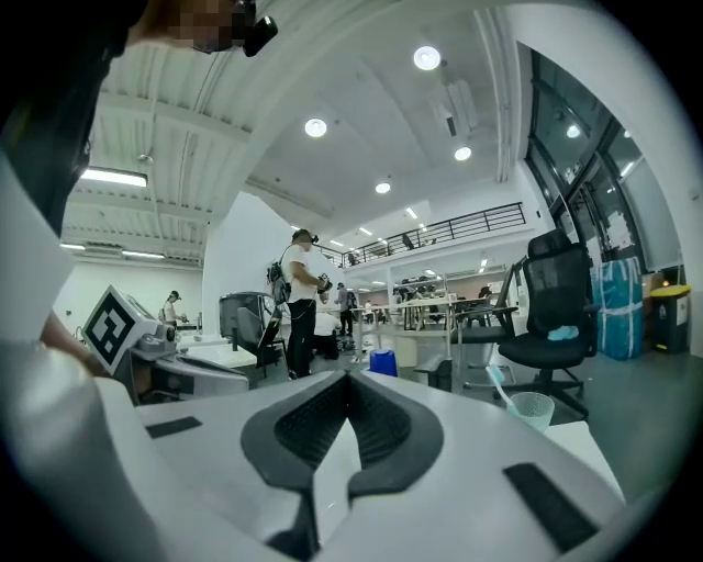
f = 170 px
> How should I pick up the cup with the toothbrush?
Grip the cup gently around its sides and keep it upright so the toothbrush doesn't fall out.
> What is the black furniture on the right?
An office chair
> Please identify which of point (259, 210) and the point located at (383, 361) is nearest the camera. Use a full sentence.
Of point (259, 210) and the point located at (383, 361), the lower depth value goes to the point located at (383, 361).
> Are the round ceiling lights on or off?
The round ceiling lights are on.
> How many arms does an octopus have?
An octopus has eight arms.
